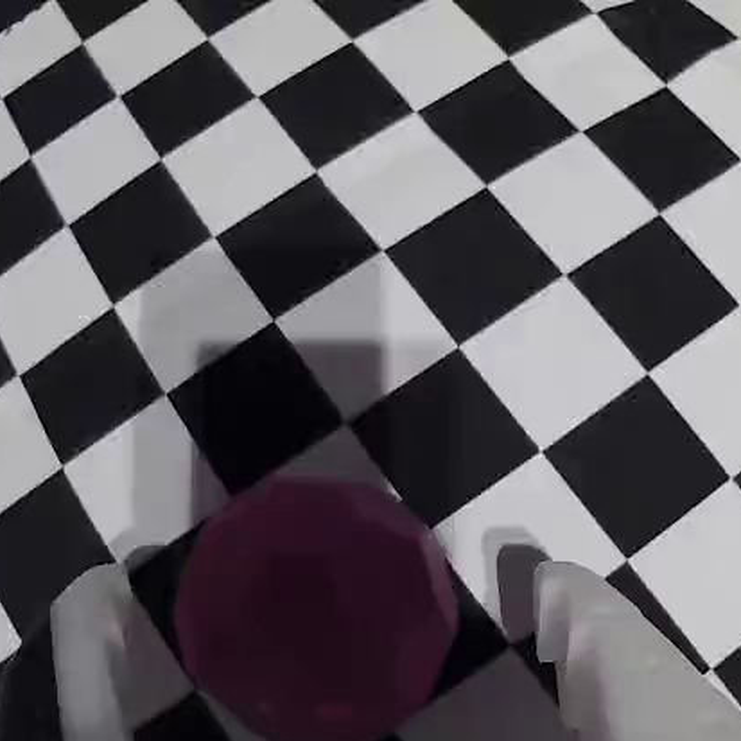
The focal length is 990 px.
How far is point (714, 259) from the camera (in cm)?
15.2
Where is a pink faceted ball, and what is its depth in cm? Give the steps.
Pixel: (314, 614)
Edge pixels: (190, 561), (441, 663)
Size in pixels = sqrt((441 - 190)^2 + (663 - 561)^2) = 271 px
Actual size: about 3.1 cm
Depth = focal length * actual size / size in pixels = 990 * 3.1 / 271 = 11.3 cm
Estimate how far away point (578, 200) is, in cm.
15.7
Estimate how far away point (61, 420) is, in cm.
14.6
